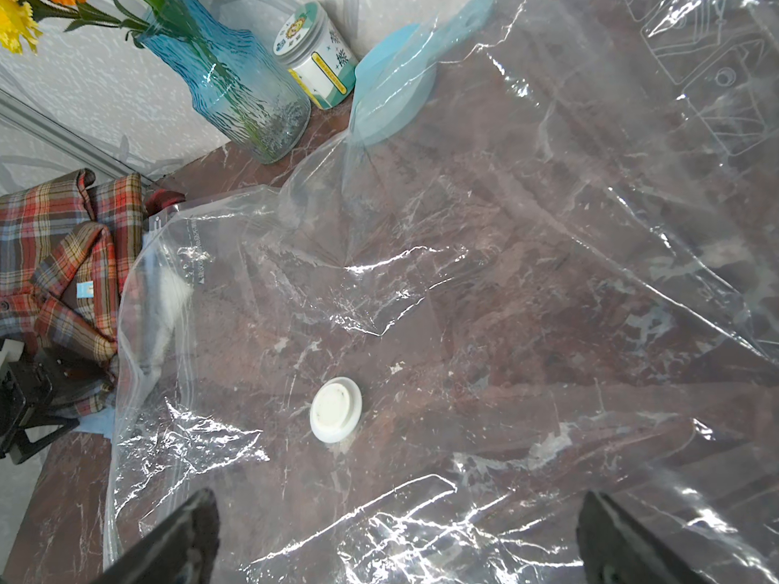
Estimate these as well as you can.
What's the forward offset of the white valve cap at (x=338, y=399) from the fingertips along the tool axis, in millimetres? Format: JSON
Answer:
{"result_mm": 192}
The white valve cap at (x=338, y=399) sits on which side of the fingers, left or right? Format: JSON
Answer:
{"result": "left"}
